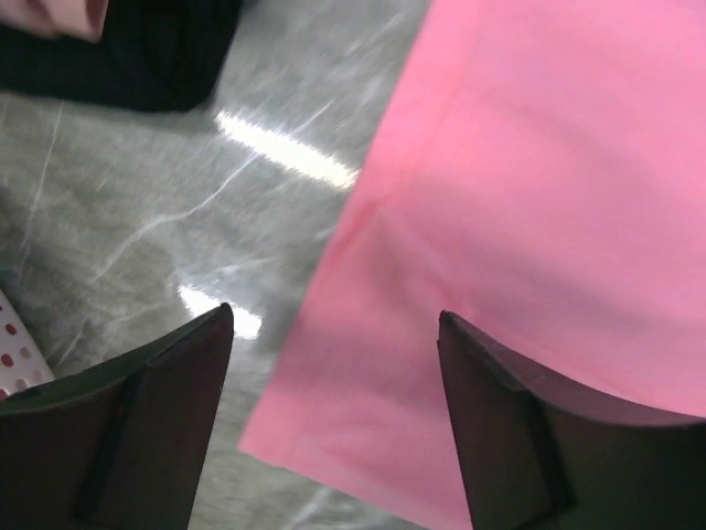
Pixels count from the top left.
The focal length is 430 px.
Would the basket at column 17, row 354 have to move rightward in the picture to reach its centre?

yes

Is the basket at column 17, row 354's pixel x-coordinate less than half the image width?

yes

